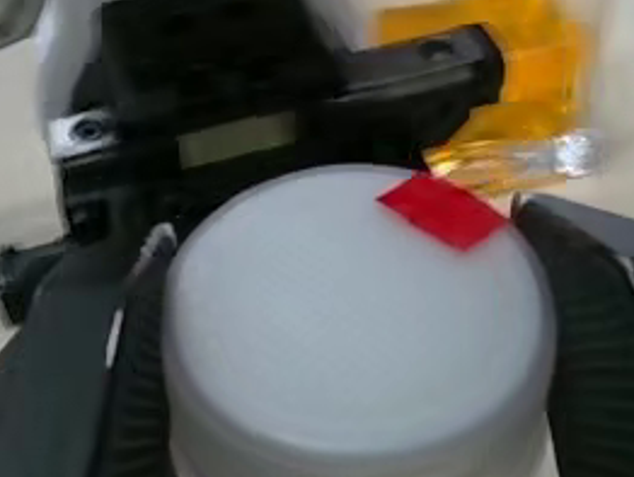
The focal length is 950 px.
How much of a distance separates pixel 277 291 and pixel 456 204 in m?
0.020

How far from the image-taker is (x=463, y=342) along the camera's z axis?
8.3 centimetres

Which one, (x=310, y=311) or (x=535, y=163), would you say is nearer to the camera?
(x=310, y=311)

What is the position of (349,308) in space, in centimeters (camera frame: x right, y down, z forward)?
(0.3, 0.6, 8.6)

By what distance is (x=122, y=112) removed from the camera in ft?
0.457

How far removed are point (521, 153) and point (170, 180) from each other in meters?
0.246

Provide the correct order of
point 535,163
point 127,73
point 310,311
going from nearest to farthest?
point 310,311 < point 127,73 < point 535,163

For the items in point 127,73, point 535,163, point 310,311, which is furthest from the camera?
point 535,163

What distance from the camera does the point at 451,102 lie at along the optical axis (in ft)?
0.499

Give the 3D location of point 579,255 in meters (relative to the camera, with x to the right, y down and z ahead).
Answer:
(0.023, 0.001, 0.086)

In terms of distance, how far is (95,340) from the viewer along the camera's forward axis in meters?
0.072

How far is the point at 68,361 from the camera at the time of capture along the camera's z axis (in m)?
0.069

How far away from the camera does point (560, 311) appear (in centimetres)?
9.0

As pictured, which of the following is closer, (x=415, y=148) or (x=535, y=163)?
(x=415, y=148)

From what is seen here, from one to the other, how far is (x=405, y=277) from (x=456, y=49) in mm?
74

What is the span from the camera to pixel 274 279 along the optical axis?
88mm

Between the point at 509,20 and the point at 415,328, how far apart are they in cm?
26.2

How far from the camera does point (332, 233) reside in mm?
92

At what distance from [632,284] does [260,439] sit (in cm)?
3.2

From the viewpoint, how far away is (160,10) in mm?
148

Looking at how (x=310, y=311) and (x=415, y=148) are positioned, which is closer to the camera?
(x=310, y=311)

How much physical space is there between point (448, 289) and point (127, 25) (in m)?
0.083

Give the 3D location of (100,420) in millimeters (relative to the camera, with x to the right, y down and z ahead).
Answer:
(-15, 12, 65)
